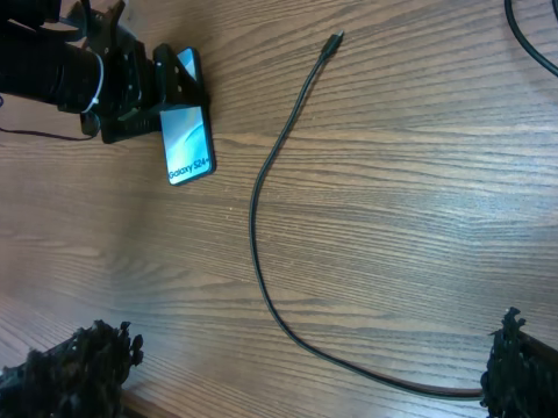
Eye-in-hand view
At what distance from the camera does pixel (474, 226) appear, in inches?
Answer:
11.3in
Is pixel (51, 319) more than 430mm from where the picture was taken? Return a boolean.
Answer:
true
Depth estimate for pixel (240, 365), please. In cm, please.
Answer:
42.1cm
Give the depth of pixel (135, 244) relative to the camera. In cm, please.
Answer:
52.8cm
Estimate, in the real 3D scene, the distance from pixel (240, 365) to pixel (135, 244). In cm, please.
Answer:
22.3cm
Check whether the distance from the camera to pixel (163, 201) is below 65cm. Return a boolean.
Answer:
true
